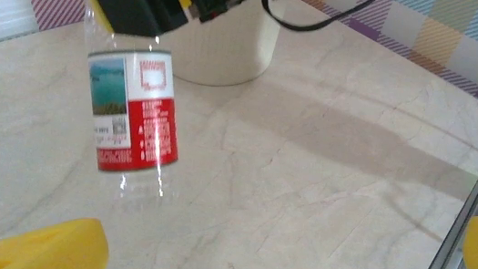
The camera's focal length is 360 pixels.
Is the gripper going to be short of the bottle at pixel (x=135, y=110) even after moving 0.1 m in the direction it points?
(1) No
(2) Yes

(2)

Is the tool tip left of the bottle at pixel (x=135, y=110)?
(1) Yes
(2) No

(2)

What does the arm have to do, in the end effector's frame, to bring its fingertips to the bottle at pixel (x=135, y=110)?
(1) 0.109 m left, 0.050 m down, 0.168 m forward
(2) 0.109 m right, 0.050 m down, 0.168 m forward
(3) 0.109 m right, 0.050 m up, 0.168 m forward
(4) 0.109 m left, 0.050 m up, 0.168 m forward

(1)

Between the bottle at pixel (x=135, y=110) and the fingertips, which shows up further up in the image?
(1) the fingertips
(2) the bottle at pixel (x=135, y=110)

(2)

